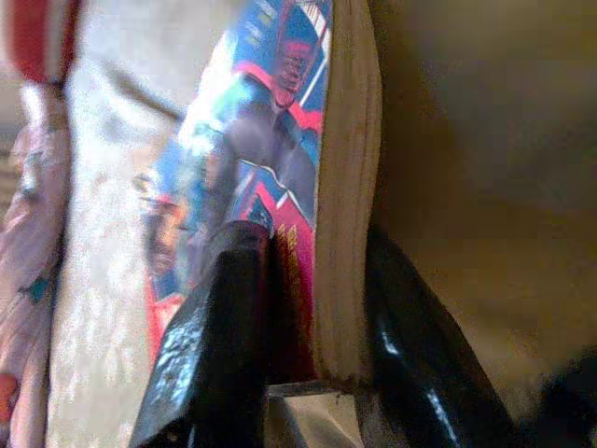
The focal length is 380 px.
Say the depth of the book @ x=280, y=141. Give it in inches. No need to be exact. Roughly 4 inches
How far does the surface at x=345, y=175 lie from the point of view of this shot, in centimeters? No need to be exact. Roughly 7 centimeters
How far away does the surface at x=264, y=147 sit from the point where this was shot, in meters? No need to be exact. Roughly 0.12 meters
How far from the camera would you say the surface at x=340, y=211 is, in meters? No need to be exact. Roughly 0.07 meters
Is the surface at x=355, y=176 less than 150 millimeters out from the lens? Yes
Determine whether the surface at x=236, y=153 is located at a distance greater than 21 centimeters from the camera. No
